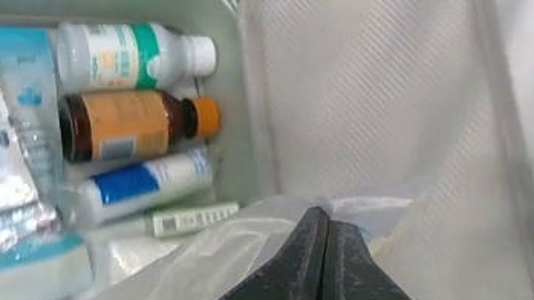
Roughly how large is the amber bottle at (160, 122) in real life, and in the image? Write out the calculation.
Real span ≈ 10.1 cm
Endpoints: (62, 128), (219, 120)
Span in the image = √((219 - 62)² + (128 - 120)²) = 157 px
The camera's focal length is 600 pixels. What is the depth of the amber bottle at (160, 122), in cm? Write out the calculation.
Distance from the camera = focal length · real span / span in the image = 600 · 10.1 / 157 = 38.6 cm
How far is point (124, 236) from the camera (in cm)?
38.7
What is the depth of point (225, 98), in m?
0.43
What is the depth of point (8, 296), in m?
0.34
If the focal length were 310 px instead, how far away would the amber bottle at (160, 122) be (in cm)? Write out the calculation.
Distance from the camera = focal length · real span / span in the image = 310 · 10.1 / 157 = 19.9 cm
